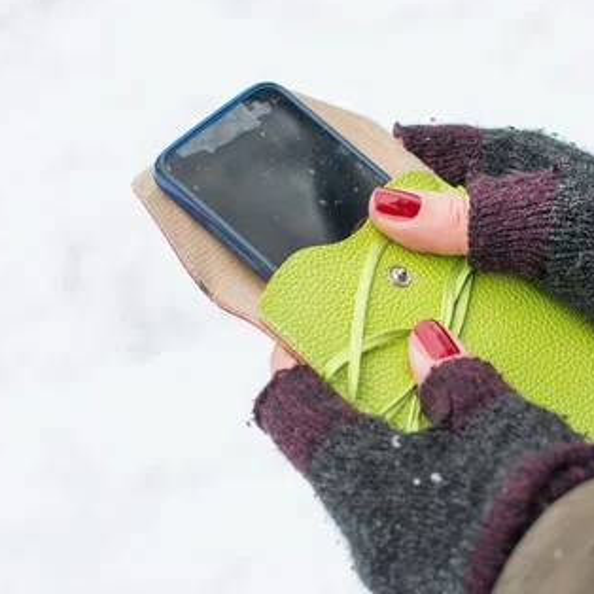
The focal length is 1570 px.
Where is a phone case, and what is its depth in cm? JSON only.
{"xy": [475, 307], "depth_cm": 58.4}
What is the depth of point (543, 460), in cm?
48.3
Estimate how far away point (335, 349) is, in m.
0.568
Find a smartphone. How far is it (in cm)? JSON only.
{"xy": [269, 178], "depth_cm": 60.3}
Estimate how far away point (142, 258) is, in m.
0.754
